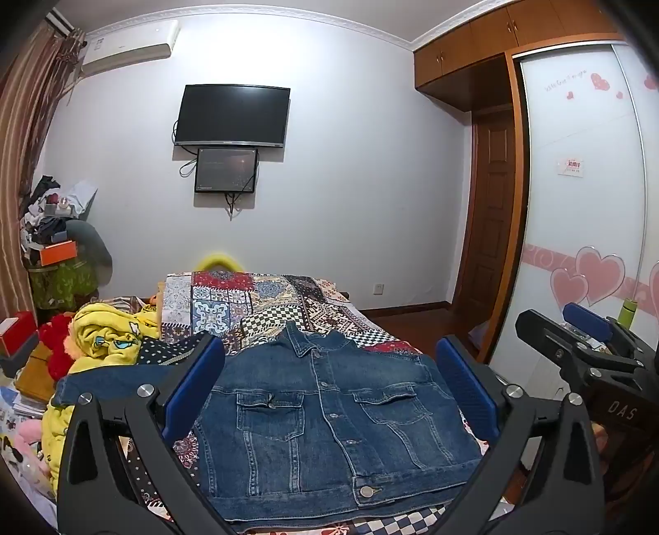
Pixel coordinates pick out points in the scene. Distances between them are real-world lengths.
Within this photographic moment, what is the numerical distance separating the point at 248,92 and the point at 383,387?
1.780 metres

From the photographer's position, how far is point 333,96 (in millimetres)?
1580

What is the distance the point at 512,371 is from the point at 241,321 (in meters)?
1.420

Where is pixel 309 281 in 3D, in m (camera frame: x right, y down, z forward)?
(-0.092, 0.068, 1.119)

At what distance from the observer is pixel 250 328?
726 millimetres

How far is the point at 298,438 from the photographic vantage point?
32.7 centimetres

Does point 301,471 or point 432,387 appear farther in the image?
point 432,387

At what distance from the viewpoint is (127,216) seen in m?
1.308

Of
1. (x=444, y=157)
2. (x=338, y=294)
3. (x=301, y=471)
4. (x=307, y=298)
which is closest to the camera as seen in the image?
(x=301, y=471)

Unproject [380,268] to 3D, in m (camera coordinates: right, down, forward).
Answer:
(0.428, 0.018, 2.109)

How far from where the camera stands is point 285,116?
57.66 inches

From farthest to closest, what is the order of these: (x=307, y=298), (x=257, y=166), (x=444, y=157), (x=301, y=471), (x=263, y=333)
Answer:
(x=444, y=157), (x=257, y=166), (x=307, y=298), (x=263, y=333), (x=301, y=471)

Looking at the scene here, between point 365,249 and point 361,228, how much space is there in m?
0.175

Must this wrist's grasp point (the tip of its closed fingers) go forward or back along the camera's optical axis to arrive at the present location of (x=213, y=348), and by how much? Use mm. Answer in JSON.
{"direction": "back", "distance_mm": 31}

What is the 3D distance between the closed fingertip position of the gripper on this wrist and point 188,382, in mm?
76

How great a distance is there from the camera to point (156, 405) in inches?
2.40

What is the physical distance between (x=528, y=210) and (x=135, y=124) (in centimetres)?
251.1

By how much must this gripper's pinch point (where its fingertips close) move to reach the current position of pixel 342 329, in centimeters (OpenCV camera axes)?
(4.3, 18.0, 70.6)

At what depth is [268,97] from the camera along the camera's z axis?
54.58 inches

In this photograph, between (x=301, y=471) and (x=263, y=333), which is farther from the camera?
(x=263, y=333)

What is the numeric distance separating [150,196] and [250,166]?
2.397ft

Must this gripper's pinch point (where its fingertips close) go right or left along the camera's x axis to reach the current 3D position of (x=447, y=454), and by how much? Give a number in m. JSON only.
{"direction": "right", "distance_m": 0.175}

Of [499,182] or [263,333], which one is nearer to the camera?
[263,333]

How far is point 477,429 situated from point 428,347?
6.067ft

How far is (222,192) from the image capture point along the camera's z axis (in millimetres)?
1464

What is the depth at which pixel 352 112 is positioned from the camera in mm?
1663

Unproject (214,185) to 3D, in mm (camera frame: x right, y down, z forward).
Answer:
(-730, -513, 1423)
